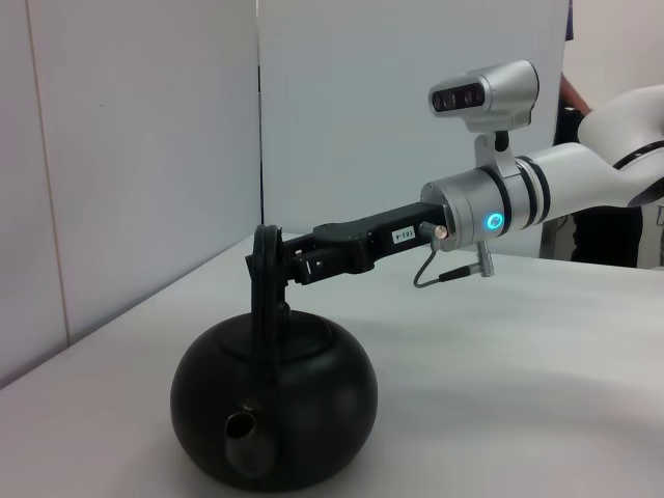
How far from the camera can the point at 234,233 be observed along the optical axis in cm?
89.6

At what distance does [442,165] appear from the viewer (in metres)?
0.860

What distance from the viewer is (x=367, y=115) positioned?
2.856 feet

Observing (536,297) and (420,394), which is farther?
(536,297)

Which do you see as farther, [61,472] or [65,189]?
[65,189]

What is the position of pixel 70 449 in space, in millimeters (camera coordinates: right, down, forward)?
(-176, 137, 441)

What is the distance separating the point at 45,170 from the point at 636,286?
644 millimetres

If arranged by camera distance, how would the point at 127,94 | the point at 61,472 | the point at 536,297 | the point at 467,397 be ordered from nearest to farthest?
1. the point at 61,472
2. the point at 467,397
3. the point at 127,94
4. the point at 536,297

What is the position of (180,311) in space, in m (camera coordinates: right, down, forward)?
(-0.154, 0.064, 0.673)

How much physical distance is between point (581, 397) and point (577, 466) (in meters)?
0.095

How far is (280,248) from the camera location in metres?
0.399

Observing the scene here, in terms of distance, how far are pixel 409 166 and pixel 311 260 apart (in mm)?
463

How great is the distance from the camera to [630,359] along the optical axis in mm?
571

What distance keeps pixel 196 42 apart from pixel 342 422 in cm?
53.2

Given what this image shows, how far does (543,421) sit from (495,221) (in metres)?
0.154

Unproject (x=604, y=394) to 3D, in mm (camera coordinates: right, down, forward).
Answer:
(224, 115, 513)

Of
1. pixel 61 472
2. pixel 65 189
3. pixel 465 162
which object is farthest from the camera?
pixel 465 162

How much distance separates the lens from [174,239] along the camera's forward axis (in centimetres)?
75.1

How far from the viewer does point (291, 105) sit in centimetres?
90.0

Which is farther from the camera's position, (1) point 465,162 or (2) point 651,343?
(1) point 465,162

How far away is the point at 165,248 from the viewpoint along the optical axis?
73.4cm

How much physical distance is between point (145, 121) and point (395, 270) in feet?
1.140

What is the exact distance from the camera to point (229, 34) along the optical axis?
0.810m
